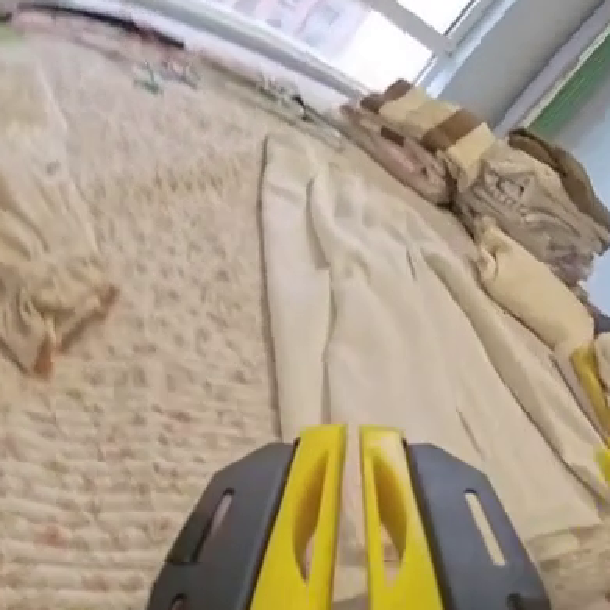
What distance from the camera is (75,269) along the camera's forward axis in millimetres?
289

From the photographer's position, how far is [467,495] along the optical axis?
86 millimetres

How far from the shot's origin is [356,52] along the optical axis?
2863mm

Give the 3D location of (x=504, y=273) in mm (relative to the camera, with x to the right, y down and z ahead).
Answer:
(412, -80, 877)

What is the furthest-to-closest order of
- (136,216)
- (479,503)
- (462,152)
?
(462,152) > (136,216) > (479,503)

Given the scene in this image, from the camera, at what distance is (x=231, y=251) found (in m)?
0.490

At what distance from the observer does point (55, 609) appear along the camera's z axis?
0.520 ft

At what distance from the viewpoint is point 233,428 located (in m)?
0.297

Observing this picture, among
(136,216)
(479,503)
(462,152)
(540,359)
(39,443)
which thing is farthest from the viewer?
(462,152)

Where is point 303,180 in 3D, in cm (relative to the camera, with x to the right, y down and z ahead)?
(-0.5, -21.2, 75.6)

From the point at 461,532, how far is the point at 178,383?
0.860 feet

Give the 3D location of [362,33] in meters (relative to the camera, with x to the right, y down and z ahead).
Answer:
(0.324, -1.864, 2.788)

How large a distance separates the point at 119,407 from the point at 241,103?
0.981 m

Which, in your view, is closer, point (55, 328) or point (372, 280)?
point (55, 328)

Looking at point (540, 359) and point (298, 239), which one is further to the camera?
point (540, 359)

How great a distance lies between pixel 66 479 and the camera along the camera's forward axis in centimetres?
21.4

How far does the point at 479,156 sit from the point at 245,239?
97.8 centimetres

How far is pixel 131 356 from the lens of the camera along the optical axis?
305 millimetres

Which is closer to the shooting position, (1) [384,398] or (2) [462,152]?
(1) [384,398]

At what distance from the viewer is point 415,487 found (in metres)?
0.091

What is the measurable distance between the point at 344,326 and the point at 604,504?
1.435ft

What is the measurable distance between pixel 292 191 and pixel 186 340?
0.413 meters

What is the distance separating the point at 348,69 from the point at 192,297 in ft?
9.997
